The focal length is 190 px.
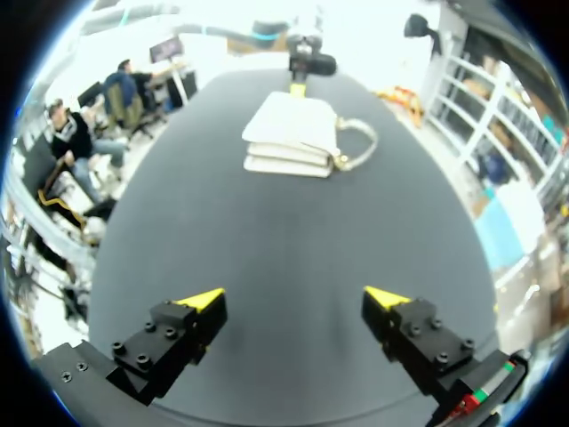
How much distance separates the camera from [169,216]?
0.747ft

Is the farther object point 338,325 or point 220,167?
point 220,167

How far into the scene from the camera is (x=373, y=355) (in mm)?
152

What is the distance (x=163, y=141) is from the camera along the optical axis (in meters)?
0.332

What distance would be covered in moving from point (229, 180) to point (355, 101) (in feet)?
1.631

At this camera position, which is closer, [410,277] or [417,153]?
[410,277]

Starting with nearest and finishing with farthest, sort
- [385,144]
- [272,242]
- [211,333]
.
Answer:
[211,333], [272,242], [385,144]

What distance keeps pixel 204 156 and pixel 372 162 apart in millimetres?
311

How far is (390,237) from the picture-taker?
23.4 cm

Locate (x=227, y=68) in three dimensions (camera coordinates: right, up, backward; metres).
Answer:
(-0.977, 2.247, -1.969)

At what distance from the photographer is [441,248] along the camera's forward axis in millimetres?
229

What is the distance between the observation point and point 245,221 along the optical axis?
0.764ft

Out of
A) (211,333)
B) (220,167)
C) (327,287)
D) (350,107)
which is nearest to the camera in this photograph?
(211,333)

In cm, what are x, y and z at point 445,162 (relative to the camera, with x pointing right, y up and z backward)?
(194.7, 76.0, -176.5)

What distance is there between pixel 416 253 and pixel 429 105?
3820 mm

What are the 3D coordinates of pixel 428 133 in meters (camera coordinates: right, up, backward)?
(2.090, 1.358, -2.153)

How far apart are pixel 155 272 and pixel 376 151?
16.87 inches

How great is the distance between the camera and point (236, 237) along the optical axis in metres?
0.220

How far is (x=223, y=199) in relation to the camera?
24.9 centimetres

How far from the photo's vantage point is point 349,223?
242mm

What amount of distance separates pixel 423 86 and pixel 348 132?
11.556 ft

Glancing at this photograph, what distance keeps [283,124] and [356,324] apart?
28.5 centimetres

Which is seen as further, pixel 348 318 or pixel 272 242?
pixel 272 242
